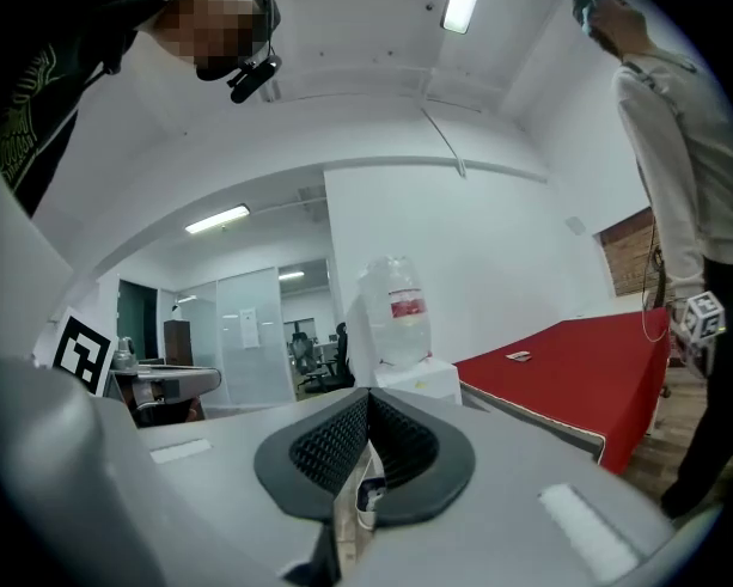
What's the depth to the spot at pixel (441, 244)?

around 101.4 centimeters

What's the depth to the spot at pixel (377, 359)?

around 75.3 centimeters

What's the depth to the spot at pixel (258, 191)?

around 111.4 centimeters

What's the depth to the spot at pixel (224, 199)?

around 106.7 centimeters

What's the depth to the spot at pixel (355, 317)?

around 91.1 centimeters

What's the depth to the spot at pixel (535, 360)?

around 56.0 centimeters

